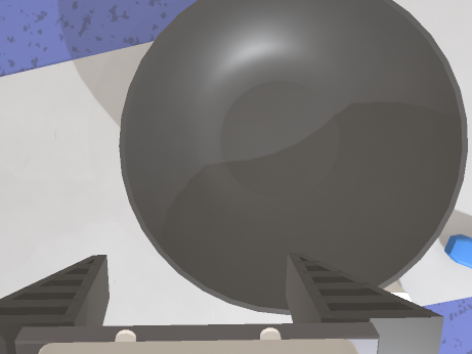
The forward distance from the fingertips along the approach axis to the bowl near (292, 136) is 0.149m.
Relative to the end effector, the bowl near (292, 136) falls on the right.
